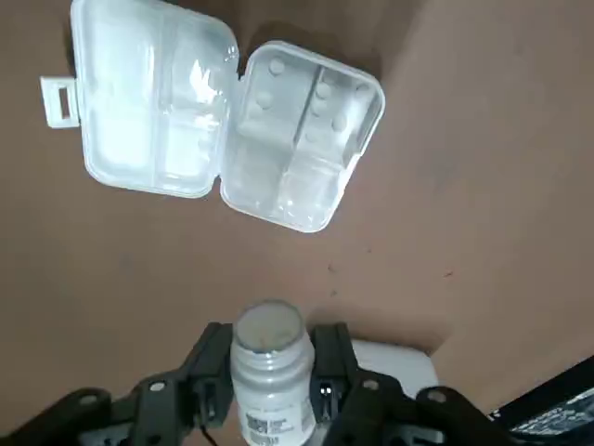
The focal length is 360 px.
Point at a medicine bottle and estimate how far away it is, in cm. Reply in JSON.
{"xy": [270, 395], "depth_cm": 11.1}
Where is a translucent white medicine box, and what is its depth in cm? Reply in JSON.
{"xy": [223, 129], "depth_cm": 20.6}
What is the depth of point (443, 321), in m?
0.362
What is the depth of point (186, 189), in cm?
23.3
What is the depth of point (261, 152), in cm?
21.4
